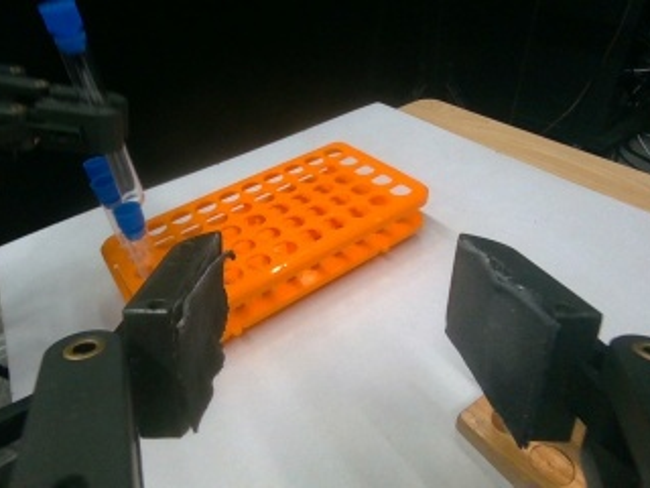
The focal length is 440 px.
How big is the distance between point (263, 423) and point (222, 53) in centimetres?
100.6

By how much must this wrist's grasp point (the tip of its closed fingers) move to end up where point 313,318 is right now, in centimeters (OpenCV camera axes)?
(-1.0, 4.9, 21.5)

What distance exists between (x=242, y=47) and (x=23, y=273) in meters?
0.885

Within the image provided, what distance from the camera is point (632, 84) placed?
5.030 feet

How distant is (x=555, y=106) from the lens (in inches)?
56.83

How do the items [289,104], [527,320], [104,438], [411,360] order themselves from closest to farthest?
[104,438]
[527,320]
[411,360]
[289,104]

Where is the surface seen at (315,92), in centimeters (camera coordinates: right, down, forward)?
(-3.0, -46.0, 134.0)

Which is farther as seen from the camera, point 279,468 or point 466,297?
point 279,468

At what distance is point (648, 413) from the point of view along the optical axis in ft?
0.181

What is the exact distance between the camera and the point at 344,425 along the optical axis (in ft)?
0.859

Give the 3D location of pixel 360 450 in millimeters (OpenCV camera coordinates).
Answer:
(20, 116, 250)

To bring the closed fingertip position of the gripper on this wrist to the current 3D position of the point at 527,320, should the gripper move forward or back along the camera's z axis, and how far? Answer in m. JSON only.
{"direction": "back", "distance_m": 0.038}

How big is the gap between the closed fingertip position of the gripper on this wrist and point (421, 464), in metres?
0.180

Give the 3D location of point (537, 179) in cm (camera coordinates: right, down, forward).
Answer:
(20.7, -6.3, 44.8)

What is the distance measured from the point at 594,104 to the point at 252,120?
1054 mm

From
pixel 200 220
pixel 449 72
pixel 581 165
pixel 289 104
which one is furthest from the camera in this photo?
pixel 449 72

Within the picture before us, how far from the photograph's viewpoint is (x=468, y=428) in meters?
0.245

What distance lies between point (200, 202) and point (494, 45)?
1.384 m

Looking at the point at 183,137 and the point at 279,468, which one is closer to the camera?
the point at 279,468

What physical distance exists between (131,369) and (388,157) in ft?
1.520

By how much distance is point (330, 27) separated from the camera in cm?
128.2

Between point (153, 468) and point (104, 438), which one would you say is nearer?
point (104, 438)

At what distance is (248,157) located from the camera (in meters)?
0.531

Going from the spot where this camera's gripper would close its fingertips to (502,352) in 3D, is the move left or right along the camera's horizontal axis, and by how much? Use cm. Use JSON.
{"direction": "right", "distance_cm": 3.1}

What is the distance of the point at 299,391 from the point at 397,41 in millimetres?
1452

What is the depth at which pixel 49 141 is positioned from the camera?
8.33 inches

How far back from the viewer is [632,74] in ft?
4.902
